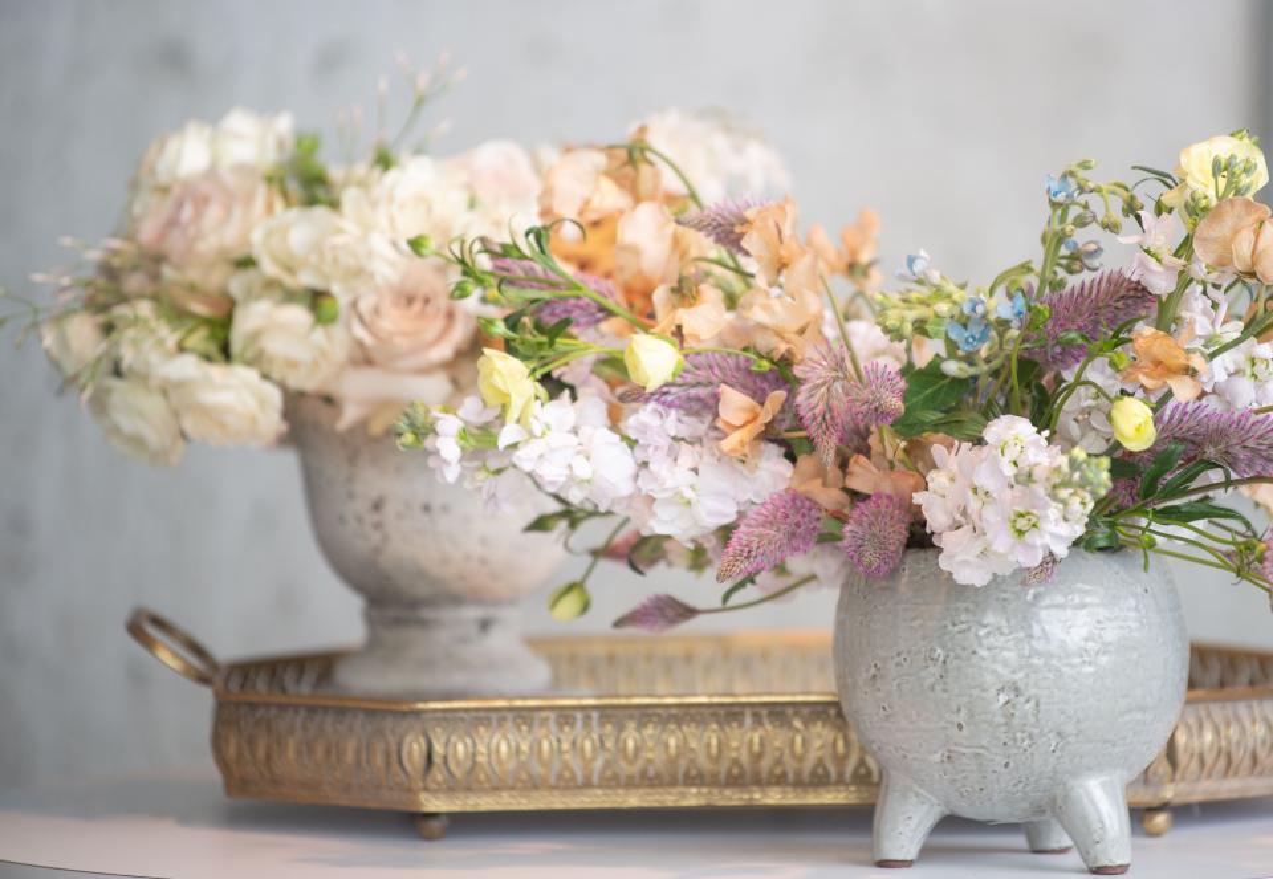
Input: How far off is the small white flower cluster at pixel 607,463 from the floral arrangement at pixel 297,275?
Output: Approx. 0.3 m.
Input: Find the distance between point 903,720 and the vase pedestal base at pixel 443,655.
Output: Approx. 0.4 m.
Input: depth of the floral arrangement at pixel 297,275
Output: Approx. 1.3 m.
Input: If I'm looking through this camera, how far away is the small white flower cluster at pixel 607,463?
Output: Approx. 1.0 m.
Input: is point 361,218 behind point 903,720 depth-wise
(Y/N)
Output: Y.
